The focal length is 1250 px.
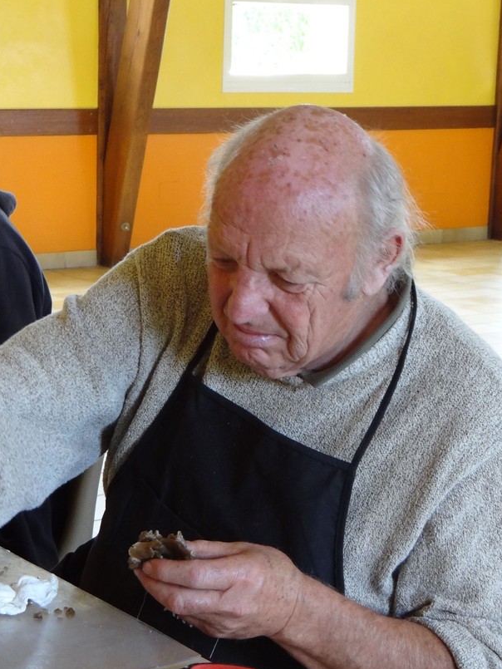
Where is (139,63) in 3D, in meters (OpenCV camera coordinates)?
(-0.74, -1.79, 8.24)

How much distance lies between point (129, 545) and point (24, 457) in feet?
0.64

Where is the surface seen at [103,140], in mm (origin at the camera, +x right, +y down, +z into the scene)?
(-1040, -1371, 8768)

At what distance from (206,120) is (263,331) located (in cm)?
785

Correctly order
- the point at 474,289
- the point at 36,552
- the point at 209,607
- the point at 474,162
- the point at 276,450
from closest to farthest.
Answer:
the point at 209,607 < the point at 276,450 < the point at 36,552 < the point at 474,289 < the point at 474,162

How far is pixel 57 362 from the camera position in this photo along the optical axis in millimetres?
1752

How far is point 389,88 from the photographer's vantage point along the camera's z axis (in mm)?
10162

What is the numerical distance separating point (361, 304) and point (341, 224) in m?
0.14

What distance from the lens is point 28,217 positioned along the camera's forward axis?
28.3 feet

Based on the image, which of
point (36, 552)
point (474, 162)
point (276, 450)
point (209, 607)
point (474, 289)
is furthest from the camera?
point (474, 162)

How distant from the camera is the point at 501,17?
1069 cm

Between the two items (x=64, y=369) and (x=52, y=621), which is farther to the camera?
(x=64, y=369)

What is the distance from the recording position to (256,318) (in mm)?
1541

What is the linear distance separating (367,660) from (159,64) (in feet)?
24.9

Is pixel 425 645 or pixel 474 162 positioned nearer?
pixel 425 645

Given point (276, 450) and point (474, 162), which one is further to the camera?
point (474, 162)

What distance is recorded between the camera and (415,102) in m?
10.4

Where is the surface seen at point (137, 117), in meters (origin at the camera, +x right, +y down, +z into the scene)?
(-0.77, -1.46, 8.40)

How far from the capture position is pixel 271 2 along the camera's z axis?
30.6ft

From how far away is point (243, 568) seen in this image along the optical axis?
133 centimetres

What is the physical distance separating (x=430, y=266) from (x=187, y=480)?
26.7ft

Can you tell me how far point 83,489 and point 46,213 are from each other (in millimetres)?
6699

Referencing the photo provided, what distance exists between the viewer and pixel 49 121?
28.0ft
